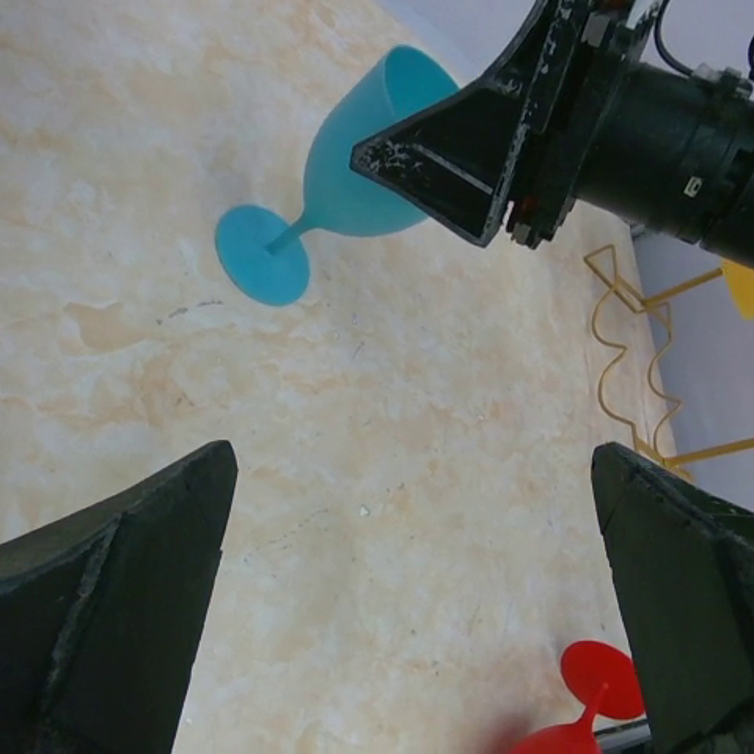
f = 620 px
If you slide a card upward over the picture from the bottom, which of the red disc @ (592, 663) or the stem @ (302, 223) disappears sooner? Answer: the red disc
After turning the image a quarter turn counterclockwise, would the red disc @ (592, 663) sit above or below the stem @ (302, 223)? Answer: above
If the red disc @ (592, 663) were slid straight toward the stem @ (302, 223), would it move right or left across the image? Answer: left
